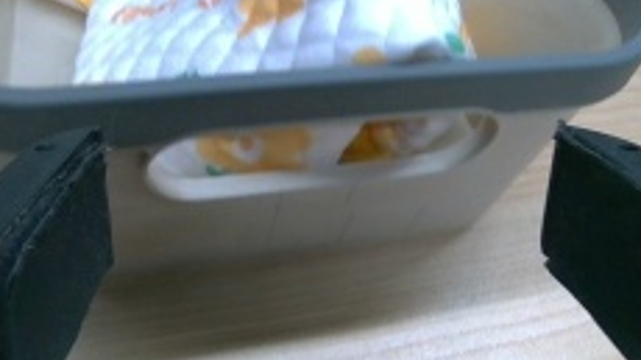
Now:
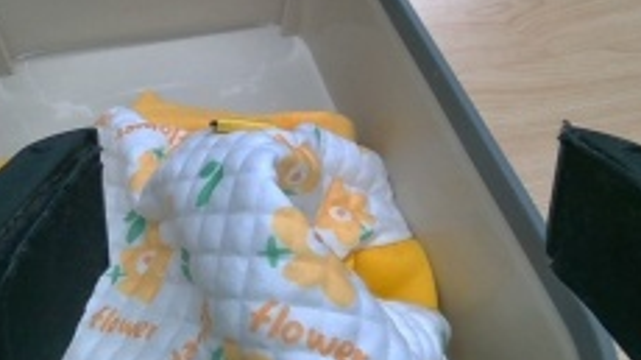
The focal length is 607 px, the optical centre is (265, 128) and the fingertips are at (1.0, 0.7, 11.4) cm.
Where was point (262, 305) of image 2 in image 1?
out of view
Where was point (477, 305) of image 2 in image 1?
[504, 13]
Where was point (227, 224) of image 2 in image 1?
out of view
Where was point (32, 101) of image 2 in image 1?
out of view
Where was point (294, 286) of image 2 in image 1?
out of view
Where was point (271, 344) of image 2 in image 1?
out of view
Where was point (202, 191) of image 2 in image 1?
out of view
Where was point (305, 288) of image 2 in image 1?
out of view
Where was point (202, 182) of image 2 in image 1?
out of view
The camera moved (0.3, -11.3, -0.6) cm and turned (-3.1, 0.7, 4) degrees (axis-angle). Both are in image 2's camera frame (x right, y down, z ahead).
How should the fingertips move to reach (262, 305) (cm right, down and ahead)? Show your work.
In image 1: out of view, so can't triangulate
Depth by eye ≈ 15.2 cm
Right of the camera = (x − centre x) × depth ÷ focal length = (262 − 265) × 15.2 ÷ 607 = -0.1 cm
Down from the camera = (y − centre y) × depth ÷ focal length = (305 − 128) × 15.2 ÷ 607 = 4.4 cm
Offset = (right, down, depth) − fingertips = (-0.1, 4.4, 15.2) − (1.0, 0.7, 11.4) = (-1.1, 3.7, 3.8) cm
Between the fingers? no
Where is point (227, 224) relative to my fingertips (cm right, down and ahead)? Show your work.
In image 1: out of view, so can't triangulate
Depth by eye ≈ 16.7 cm
Right of the camera = (x − centre x) × depth ÷ focal length = (227 − 265) × 16.7 ÷ 607 = -1.0 cm
Down from the camera = (y − centre y) × depth ÷ focal length = (224 − 128) × 16.7 ÷ 607 = 2.6 cm
Offset = (right, down, depth) − fingertips = (-1.0, 2.6, 16.7) − (1.0, 0.7, 11.4) = (-2.0, 1.9, 5.3) cm
Between the fingers? no
